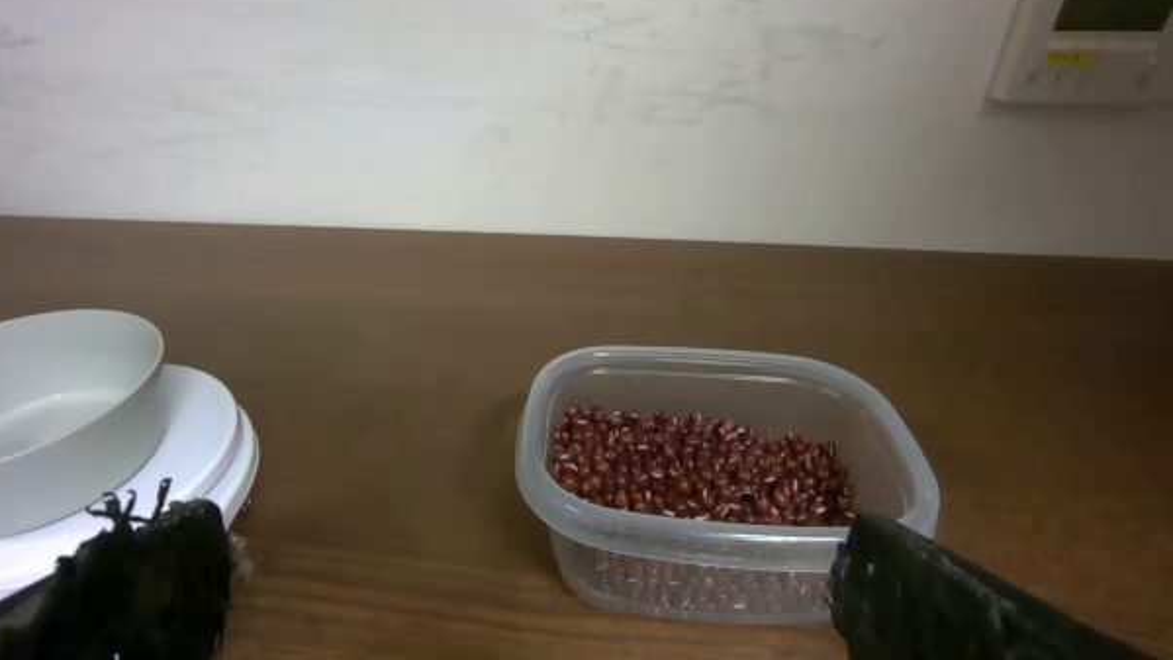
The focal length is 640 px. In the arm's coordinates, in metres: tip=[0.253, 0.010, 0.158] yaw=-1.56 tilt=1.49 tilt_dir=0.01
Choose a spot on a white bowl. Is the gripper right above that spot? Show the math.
White bowl: pixel (40, 404)
Spot straight below the gripper: below the image
Offset right in the image ≈ -0.258 m
Offset up in the image ≈ 0.190 m
Image right, in the arm's axes = (cos(yaw), sin(yaw)) = (cos(-1.56), sin(-1.56)) = (0.011, -1.000)
Image up, in the arm's axes = (-sin(yaw), cos(yaw)) = (1.000, 0.011)
Move = offset right × image right + offset up × image up = -0.258 × (0.011, -1.000) + 0.190 × (1.000, 0.011) = (0.187, 0.260) m
Goal = tip + move = (0.253, 0.010) + (0.187, 0.260) = (0.440, 0.270) m
Distance to move = √(0.187² + 0.260²) = 0.320 m
Lined up (within 0.02 m)? 0.320 ≥ 0.02, so no
